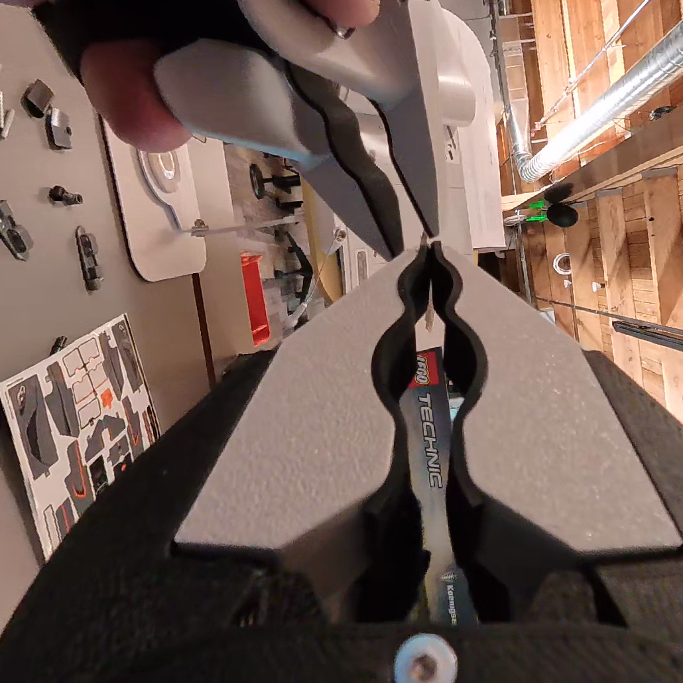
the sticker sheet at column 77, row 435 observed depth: 39.3cm
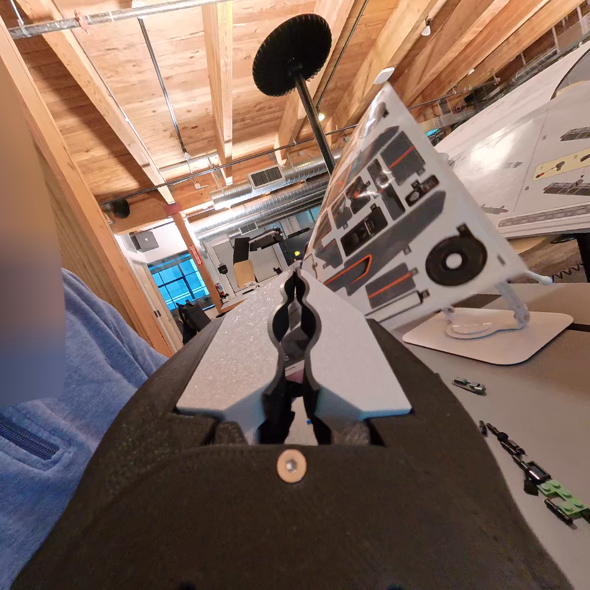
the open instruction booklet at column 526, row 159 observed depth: 32.4cm
